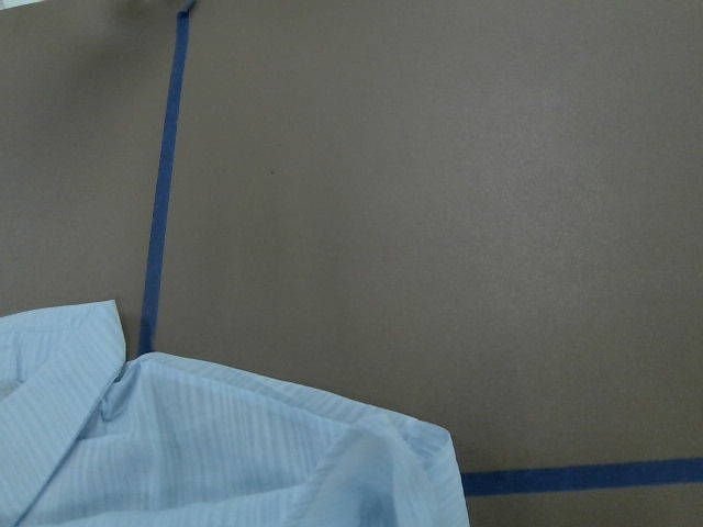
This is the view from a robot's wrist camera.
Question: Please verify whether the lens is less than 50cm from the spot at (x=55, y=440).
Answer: Yes

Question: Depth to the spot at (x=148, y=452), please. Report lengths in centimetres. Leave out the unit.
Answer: 25.8

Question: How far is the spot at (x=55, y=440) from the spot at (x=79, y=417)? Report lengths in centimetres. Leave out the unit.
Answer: 1.6

